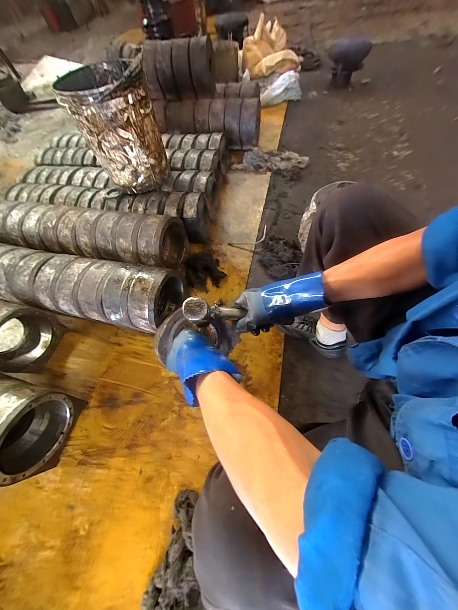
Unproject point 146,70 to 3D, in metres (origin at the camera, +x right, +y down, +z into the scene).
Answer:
(-0.477, -1.353, 1.213)

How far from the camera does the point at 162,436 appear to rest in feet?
2.214

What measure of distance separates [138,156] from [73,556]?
1278mm

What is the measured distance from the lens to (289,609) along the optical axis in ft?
0.609

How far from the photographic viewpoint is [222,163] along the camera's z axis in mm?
1201

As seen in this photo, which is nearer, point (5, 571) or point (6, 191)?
point (5, 571)

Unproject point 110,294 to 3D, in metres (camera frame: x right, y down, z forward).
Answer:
(-0.373, -0.032, 0.664)

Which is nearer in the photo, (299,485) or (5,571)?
(299,485)

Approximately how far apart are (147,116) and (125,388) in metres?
1.002

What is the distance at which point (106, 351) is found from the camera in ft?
2.709

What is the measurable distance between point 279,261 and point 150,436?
0.796 meters

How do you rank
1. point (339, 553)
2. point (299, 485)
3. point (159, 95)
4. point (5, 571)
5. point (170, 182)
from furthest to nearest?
point (159, 95)
point (170, 182)
point (5, 571)
point (299, 485)
point (339, 553)

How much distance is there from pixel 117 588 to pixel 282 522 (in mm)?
720

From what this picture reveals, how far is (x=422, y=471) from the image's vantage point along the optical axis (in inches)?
6.80

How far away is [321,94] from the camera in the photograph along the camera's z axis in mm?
1772

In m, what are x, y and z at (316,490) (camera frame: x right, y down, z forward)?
(0.061, 0.130, 0.148)

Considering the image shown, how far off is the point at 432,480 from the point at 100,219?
3.418ft

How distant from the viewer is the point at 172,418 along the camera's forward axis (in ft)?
2.289

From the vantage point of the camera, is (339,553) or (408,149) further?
(408,149)

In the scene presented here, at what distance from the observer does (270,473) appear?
0.181m

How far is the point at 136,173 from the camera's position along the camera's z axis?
0.879 metres

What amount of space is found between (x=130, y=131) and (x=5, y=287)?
0.717 m

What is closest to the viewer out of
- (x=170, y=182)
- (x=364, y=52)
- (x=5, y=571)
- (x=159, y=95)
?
(x=5, y=571)
